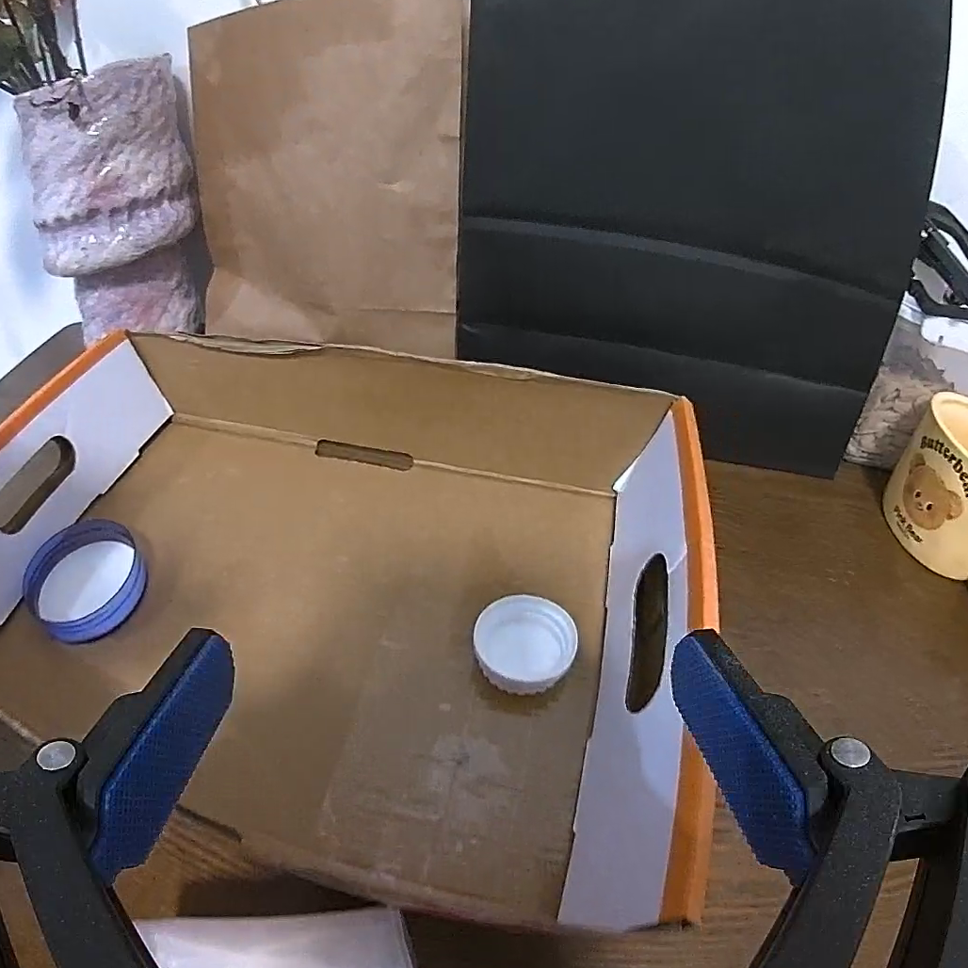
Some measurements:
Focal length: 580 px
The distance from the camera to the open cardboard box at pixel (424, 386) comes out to 29 cm.
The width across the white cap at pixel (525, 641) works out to 4 cm.
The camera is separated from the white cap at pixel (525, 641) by 22 cm.
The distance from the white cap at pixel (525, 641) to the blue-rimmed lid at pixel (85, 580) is 21 cm.
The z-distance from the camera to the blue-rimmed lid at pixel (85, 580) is 24 cm.
